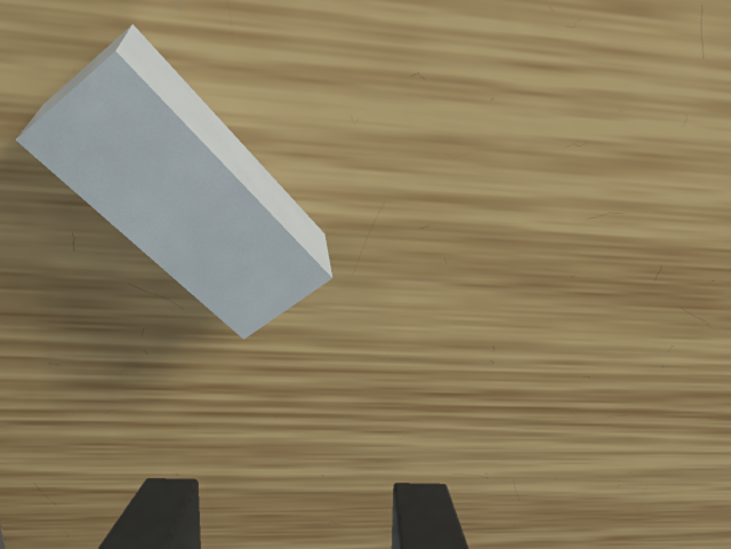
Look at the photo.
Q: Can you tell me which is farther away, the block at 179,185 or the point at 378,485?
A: the point at 378,485
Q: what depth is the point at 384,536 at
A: 40 centimetres
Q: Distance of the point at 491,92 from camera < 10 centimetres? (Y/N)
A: N
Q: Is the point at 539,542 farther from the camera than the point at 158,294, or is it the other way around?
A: the point at 539,542
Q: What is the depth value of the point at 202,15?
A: 22 centimetres
